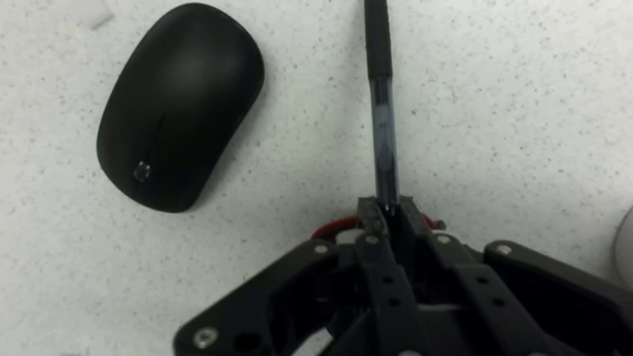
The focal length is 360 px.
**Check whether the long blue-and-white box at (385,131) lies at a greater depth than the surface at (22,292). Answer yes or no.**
no long blue-and-white box visible

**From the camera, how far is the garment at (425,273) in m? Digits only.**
not in this picture

**Find a pen. Give the pixel, then the depth in m.**
(384,123), 0.171 metres

